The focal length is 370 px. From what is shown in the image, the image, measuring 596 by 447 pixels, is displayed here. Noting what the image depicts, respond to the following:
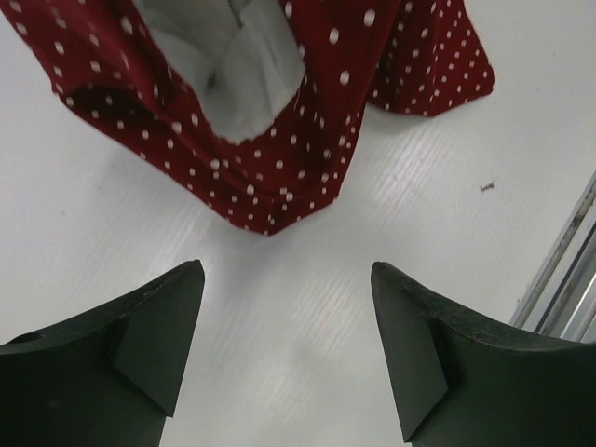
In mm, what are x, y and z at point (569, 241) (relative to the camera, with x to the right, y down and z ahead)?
(208, 10, 279)

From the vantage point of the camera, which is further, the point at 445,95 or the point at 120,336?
the point at 445,95

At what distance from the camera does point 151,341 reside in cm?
10.1

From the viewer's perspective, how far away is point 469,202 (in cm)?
26.8

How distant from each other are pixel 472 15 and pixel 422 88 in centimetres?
8.9

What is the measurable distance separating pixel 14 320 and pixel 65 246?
0.057 metres

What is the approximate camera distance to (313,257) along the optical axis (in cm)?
25.4

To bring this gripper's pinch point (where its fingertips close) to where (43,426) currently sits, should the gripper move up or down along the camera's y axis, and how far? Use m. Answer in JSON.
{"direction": "down", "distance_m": 0.018}

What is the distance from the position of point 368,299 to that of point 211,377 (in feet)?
0.397

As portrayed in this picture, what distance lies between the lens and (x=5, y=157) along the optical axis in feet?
0.750

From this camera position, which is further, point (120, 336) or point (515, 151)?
point (515, 151)

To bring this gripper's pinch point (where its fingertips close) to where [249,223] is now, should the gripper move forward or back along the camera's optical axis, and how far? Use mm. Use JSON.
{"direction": "forward", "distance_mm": 88}

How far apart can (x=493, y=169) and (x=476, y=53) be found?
0.084 m

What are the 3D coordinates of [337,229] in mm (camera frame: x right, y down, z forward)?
(26, 1, 256)

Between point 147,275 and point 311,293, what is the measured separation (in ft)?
0.364

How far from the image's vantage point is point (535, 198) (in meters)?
0.274

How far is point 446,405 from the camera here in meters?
0.077

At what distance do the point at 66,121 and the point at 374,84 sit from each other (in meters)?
0.203

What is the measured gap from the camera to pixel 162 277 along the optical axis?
123 mm

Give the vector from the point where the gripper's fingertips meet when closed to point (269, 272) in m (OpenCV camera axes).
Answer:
(-0.015, 0.014, 0.101)

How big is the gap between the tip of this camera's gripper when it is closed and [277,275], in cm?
10.4

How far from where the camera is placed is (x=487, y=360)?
60mm

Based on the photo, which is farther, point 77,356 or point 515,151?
point 515,151

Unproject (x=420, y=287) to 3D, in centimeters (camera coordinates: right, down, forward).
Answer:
(3.6, 1.8, 11.0)

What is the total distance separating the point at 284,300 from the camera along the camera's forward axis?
0.829 ft
